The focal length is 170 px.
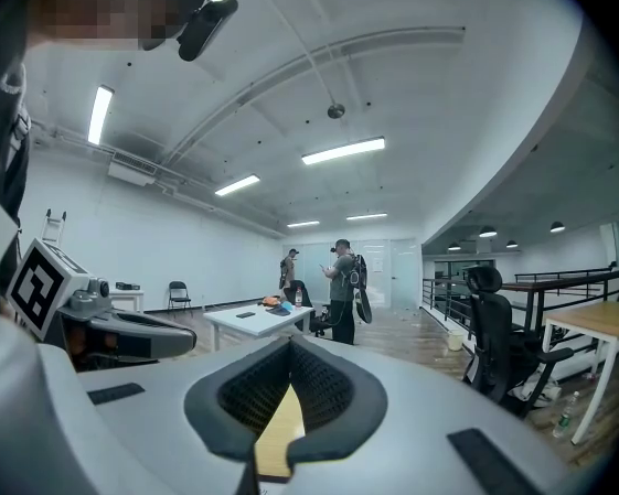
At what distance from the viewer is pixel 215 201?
13.908 feet

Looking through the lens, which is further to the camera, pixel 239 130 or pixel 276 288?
pixel 276 288

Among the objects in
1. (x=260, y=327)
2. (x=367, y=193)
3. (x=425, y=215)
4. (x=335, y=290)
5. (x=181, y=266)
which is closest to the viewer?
(x=260, y=327)

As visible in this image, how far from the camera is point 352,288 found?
2.141 metres

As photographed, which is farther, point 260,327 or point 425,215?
point 425,215

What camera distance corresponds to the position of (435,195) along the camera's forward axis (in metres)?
3.461

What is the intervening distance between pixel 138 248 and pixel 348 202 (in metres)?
6.352

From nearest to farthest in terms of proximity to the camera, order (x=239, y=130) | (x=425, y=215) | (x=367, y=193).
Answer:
(x=239, y=130) → (x=425, y=215) → (x=367, y=193)

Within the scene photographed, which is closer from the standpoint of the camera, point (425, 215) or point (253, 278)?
point (425, 215)

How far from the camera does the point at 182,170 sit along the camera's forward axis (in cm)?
334.1

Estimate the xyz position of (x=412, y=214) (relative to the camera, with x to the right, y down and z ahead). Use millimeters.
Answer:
(3585, -1164, 5390)

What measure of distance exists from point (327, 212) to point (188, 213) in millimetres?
4982

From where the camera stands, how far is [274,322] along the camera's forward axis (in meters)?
1.170

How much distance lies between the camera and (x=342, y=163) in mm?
3796

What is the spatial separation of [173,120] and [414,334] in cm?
571.1

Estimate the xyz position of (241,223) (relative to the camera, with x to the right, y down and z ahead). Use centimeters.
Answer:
(-238.2, -86.9, 551.3)

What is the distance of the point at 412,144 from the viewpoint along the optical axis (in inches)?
115.94

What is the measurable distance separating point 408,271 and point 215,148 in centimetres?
651.2

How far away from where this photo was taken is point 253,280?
5.834 meters

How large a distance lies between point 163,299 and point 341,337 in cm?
406.6

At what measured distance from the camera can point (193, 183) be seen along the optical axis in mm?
3495

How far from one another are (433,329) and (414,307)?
2.334 meters

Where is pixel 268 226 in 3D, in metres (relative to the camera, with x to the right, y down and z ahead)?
(-1.603, -0.839, 6.425)
